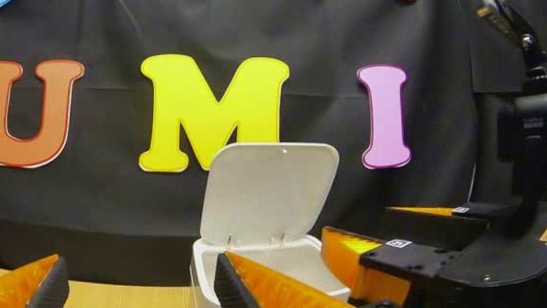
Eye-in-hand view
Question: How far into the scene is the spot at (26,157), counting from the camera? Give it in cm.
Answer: Around 52.7 cm.

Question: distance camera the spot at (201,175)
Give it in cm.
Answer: Around 65.4 cm.

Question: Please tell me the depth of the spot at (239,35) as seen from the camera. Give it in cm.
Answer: Around 69.2 cm.

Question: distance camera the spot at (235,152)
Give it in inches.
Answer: Around 14.3 in.

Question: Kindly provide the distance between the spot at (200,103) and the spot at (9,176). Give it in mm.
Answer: Around 487 mm.

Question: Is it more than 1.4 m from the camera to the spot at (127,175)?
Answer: No.

